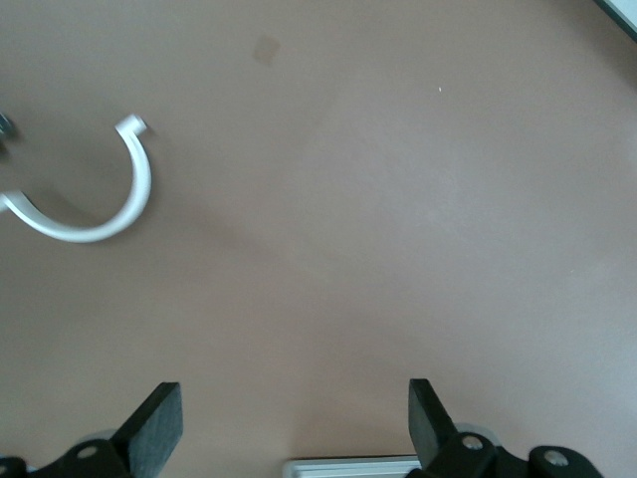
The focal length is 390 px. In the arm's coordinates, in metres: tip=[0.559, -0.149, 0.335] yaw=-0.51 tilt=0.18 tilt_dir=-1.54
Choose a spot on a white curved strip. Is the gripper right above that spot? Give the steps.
White curved strip: pixel (131, 126)
Spot straight below the gripper: (287, 227)
Error right in the image ≈ -0.175 m
Error up in the image ≈ 0.126 m
Image right, in the arm's axes = (cos(yaw), sin(yaw)) = (cos(-0.51), sin(-0.51)) = (0.873, -0.488)
Image up, in the arm's axes = (-sin(yaw), cos(yaw)) = (0.488, 0.873)
Move = error right · image right + error up · image up = -0.175 · (0.873, -0.488) + 0.126 · (0.488, 0.873) = (-0.091, 0.195) m
New position = tip + move = (0.559, -0.149) + (-0.091, 0.195) = (0.468, 0.046) m
Distance to move = √((-0.091)² + 0.195²) = 0.215 m
Lined up (within 0.02 m)? 0.215 ≥ 0.02, so no
